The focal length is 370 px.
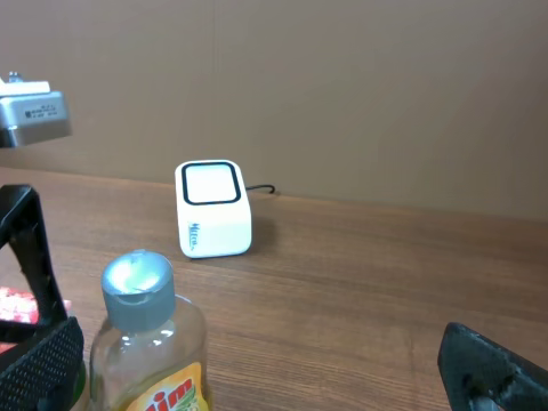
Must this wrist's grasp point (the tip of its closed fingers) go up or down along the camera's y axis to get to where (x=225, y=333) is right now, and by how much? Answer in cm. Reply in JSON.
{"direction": "down", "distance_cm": 8.8}

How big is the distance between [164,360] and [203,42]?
52.0cm

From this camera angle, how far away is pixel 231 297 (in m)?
0.401

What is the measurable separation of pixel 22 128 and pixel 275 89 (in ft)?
1.485

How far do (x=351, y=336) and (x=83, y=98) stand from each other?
595mm

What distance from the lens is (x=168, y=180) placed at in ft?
2.253

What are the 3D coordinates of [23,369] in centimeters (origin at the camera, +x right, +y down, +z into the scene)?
(-4.9, 3.2, 7.0)

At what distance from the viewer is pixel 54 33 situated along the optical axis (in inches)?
23.78

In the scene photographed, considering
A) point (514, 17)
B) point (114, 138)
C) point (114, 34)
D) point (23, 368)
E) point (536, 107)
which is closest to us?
point (23, 368)

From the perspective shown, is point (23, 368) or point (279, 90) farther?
point (279, 90)

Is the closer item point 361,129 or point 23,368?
point 23,368

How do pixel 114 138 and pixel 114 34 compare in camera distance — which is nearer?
pixel 114 34

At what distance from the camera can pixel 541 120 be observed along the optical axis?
540 millimetres

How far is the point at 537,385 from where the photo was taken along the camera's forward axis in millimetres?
65

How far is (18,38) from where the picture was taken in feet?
2.028

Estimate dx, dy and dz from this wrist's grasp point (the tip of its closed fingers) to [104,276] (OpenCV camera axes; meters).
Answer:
(-0.071, -0.003, 0.065)

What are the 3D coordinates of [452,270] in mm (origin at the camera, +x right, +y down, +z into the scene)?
(221, 80, 466)

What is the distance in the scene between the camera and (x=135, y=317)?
0.523 feet

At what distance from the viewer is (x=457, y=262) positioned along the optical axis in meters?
0.483

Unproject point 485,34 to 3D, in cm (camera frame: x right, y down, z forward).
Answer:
(28.6, -23.1, 50.6)

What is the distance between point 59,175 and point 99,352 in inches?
25.17

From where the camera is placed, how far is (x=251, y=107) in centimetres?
60.3

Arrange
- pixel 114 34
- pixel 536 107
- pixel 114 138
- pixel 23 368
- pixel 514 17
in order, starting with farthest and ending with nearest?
pixel 114 138 → pixel 114 34 → pixel 536 107 → pixel 514 17 → pixel 23 368

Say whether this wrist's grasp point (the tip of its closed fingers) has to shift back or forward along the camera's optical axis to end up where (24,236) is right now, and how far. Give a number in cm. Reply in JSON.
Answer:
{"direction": "forward", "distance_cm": 5.4}

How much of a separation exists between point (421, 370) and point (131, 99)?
1.916 ft

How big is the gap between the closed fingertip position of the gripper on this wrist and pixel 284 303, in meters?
0.310

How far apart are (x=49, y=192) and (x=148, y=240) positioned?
26.5 cm
